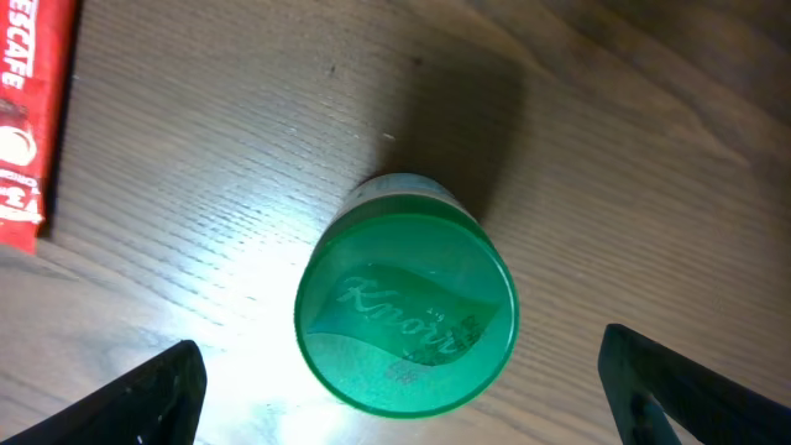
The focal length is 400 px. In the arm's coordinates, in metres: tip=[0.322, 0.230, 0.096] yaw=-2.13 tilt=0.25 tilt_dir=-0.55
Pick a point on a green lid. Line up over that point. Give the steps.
Green lid: at (408, 310)
Spot straight below the gripper: (391, 330)
Error right in the image ≈ 0.005 m
Error up in the image ≈ 0.005 m
Image right, in the arm's axes = (cos(yaw), sin(yaw)) = (cos(-2.13), sin(-2.13)) = (-0.531, -0.848)
Image up, in the arm's axes = (-sin(yaw), cos(yaw)) = (0.848, -0.531)
Move = error right × image right + error up × image up = 0.005 × (-0.531, -0.848) + 0.005 × (0.848, -0.531) = (0.002, -0.007) m
Target = tip + move = (0.322, 0.230) + (0.002, -0.007) = (0.324, 0.223) m
Distance to move = √(0.002² + (-0.007)²) = 0.007 m
Lined up already (within 0.02 m)? 0.007 < 0.02, so yes
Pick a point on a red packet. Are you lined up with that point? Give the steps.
Red packet: at (37, 20)
Spot straight below the gripper: (391, 330)
Error right in the image ≈ -0.148 m
Error up in the image ≈ 0.103 m
Image right, in the arm's axes = (cos(yaw), sin(yaw)) = (cos(-2.13), sin(-2.13)) = (-0.531, -0.848)
Image up, in the arm's axes = (-sin(yaw), cos(yaw)) = (0.848, -0.531)
Move = error right × image right + error up × image up = -0.148 × (-0.531, -0.848) + 0.103 × (0.848, -0.531) = (0.166, 0.071) m
Target = tip + move = (0.322, 0.230) + (0.166, 0.071) = (0.488, 0.301) m
Distance to move = √(0.166² + 0.071²) = 0.181 m
Lined up (within 0.02 m)? 0.181 ≥ 0.02, so no
